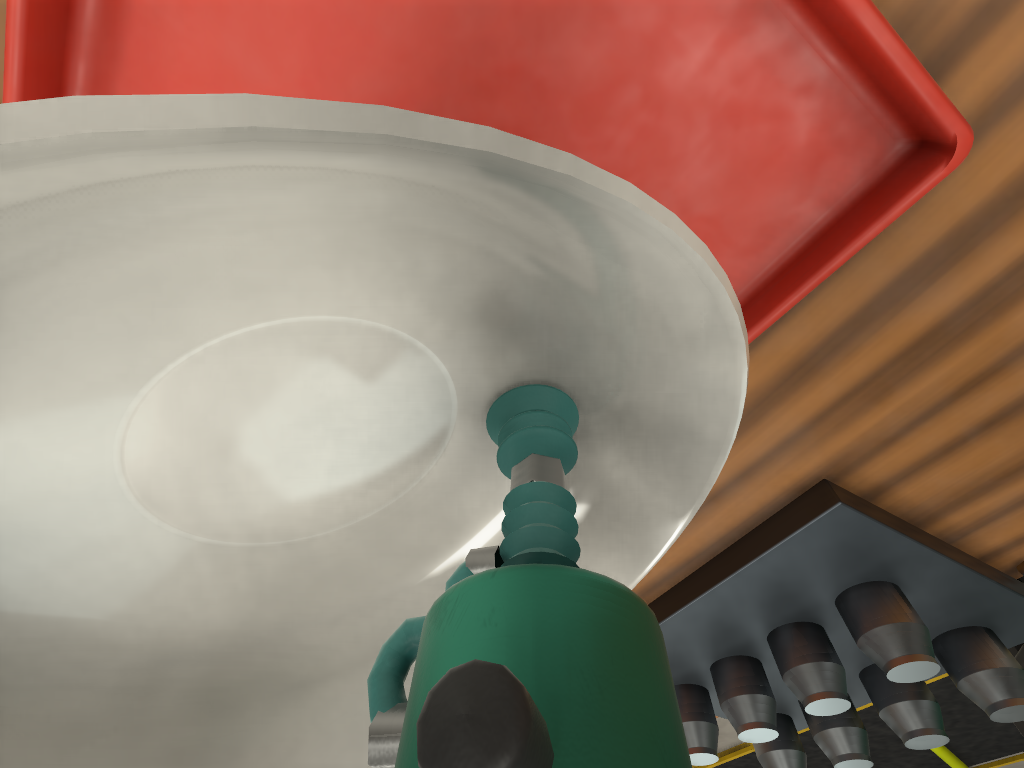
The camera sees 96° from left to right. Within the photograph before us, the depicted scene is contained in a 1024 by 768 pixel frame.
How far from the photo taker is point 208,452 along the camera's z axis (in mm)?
96

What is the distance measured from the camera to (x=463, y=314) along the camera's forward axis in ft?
0.32

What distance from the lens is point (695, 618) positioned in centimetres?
43.6

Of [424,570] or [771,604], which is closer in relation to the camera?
[424,570]

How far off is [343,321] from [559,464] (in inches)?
2.18

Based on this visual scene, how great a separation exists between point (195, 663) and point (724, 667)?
508mm

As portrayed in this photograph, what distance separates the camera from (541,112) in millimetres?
221

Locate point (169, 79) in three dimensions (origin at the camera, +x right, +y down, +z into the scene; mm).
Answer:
(-162, -144, 220)

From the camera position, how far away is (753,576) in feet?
1.29

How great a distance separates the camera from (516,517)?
9.3cm

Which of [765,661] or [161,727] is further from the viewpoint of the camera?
[765,661]

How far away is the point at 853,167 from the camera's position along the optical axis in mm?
229

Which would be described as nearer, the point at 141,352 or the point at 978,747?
the point at 141,352

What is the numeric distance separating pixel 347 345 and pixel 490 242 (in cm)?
3.8

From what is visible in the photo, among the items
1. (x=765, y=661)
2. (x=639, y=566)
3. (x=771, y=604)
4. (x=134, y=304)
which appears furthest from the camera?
(x=765, y=661)

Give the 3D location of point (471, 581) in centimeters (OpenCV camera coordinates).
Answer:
(-0.6, 3.0, 6.9)

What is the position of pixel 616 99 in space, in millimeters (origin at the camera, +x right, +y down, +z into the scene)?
(49, -133, 217)

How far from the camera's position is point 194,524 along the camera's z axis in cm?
10.6

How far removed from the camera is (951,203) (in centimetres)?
24.3

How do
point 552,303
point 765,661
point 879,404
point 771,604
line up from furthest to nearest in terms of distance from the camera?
point 765,661 > point 771,604 > point 879,404 > point 552,303

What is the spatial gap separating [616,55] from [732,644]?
50.7 cm

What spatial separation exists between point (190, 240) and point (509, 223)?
0.04 meters

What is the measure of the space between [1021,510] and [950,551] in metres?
0.06
